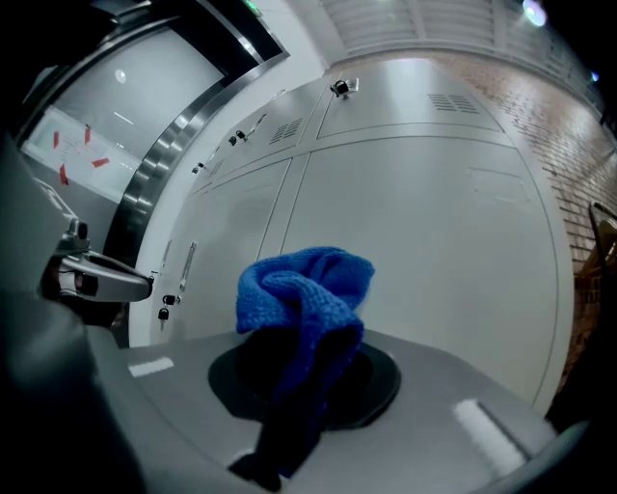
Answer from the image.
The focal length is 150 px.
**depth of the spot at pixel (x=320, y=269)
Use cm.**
9.4

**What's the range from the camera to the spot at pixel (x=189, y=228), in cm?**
33.3

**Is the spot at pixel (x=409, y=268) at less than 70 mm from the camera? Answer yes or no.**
No

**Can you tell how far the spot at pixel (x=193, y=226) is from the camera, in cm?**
31.8

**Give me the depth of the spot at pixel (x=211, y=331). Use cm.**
16.4

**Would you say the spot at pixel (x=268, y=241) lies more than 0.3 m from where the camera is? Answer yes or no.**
No

